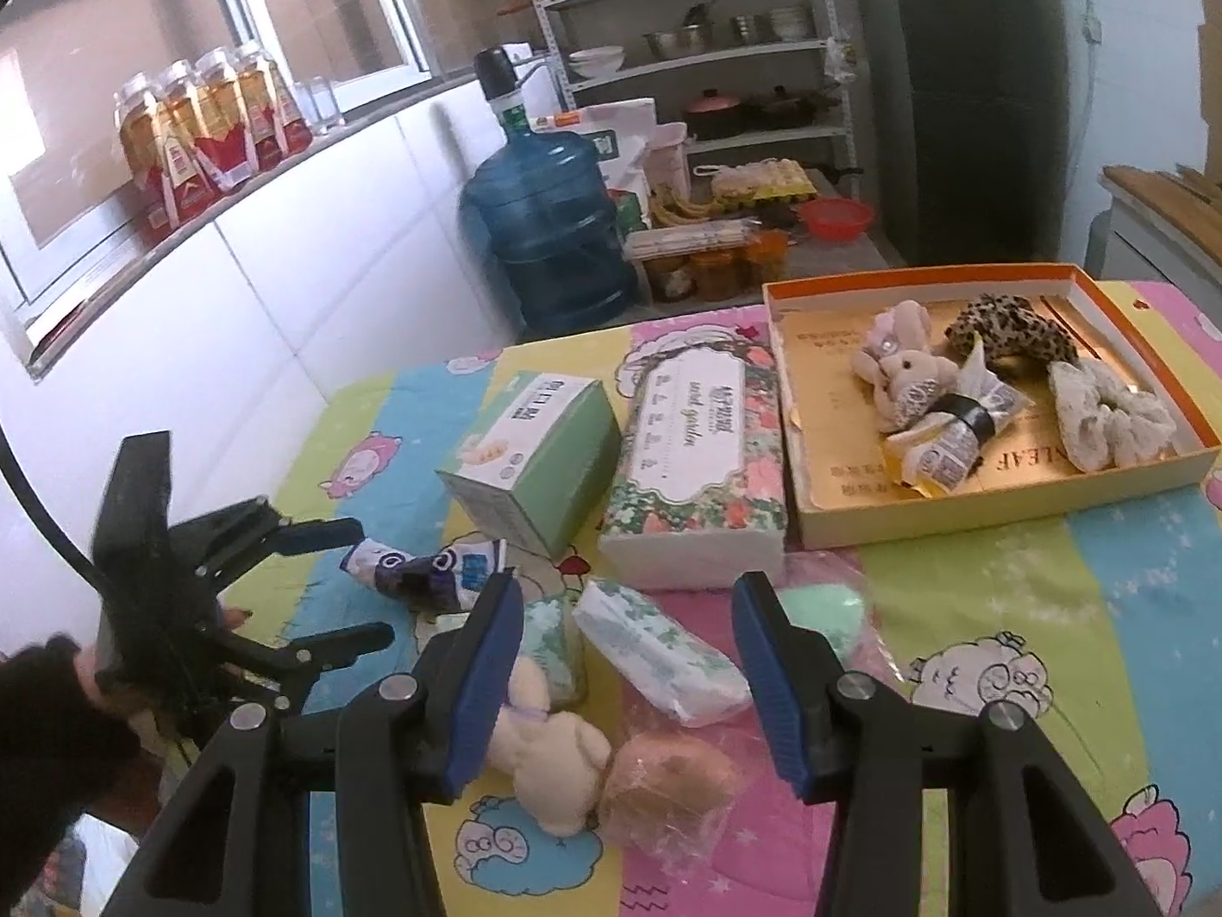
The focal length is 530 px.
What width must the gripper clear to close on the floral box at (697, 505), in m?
0.081 m
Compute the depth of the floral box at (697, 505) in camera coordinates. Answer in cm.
23.3 cm
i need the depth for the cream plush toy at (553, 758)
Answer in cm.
18.7 cm
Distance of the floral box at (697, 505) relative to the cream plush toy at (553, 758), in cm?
12.7 cm
